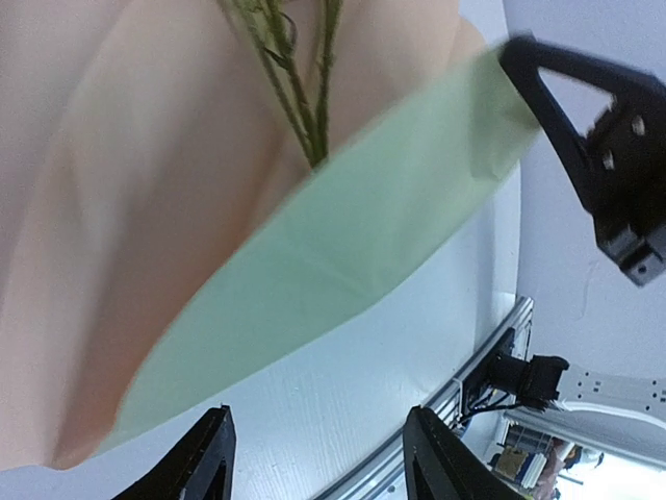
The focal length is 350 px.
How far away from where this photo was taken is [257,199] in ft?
0.739

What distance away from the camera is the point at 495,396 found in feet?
1.783

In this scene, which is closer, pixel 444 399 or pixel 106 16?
pixel 106 16

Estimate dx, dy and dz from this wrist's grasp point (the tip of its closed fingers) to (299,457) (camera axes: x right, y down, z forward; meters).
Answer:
(-0.024, 0.147, 0.195)

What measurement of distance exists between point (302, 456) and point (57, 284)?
257 millimetres

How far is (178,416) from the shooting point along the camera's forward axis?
204mm

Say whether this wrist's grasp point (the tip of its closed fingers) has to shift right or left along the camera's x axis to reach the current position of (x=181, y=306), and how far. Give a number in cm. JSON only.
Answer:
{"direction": "left", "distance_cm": 8.6}

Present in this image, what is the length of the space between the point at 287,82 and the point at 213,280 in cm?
13.9

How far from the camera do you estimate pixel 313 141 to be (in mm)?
244

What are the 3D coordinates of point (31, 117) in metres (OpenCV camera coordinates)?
(-0.145, -0.063, 0.127)

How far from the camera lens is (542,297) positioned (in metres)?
0.612

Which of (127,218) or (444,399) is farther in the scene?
(444,399)

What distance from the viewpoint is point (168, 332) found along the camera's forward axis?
0.639ft

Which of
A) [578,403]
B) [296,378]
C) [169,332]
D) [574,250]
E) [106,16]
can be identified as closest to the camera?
[106,16]

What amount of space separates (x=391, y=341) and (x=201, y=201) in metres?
0.244

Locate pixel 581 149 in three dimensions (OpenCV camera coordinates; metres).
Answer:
(0.112, -0.041, 0.123)

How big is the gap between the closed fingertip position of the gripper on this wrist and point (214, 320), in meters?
0.141

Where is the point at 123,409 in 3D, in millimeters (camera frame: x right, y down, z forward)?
(-124, 102, 178)

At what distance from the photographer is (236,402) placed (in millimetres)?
235

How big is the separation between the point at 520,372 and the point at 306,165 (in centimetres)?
48.7

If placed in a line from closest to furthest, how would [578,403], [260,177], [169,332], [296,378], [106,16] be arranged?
[106,16] < [169,332] < [260,177] < [296,378] < [578,403]

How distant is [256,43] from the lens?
0.202 metres

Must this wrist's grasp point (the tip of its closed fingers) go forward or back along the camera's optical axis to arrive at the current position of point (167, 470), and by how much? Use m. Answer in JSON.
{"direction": "back", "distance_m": 0.035}

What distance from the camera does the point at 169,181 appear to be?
0.603 ft

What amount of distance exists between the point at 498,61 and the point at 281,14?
15.5 centimetres

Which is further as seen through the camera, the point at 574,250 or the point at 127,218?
the point at 574,250

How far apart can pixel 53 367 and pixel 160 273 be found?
0.086 metres
